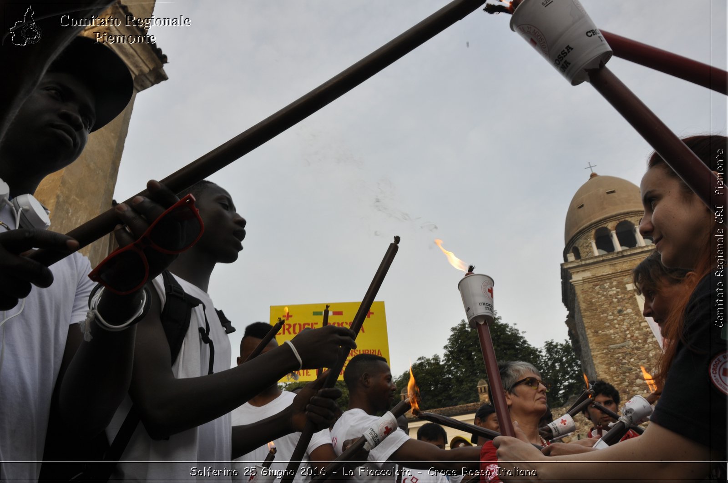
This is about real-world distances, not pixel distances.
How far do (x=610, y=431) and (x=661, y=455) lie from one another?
1.40 m

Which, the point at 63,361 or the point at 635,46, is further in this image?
the point at 63,361

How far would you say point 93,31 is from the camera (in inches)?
261

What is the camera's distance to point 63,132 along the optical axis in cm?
174

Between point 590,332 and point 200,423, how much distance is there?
27112 mm

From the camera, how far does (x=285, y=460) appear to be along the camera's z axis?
3.96 meters

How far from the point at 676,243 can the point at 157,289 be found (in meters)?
1.84

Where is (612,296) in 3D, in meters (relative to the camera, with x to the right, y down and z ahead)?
(12.74, 2.85, 25.92)

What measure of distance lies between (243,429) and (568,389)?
42.1m

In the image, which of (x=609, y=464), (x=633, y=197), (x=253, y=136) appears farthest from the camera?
(x=633, y=197)

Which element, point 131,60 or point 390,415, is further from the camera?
point 131,60

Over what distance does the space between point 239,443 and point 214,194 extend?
1.26 meters

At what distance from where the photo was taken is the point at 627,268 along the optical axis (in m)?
25.8

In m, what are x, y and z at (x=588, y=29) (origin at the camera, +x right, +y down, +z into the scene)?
(0.56, -0.53, 1.26)

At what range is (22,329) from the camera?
161 cm

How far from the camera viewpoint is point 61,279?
6.04 feet

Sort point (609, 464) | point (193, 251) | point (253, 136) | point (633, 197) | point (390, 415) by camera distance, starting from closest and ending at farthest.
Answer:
1. point (253, 136)
2. point (609, 464)
3. point (193, 251)
4. point (390, 415)
5. point (633, 197)

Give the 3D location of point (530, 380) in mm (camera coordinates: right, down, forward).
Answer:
(1394, 1171, 4234)

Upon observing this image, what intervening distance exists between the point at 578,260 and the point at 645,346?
5698mm

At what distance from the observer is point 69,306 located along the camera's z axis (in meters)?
1.84

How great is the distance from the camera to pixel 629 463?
1.55 meters

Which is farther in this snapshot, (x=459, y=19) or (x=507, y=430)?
(x=507, y=430)

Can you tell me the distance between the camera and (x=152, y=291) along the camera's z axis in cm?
188
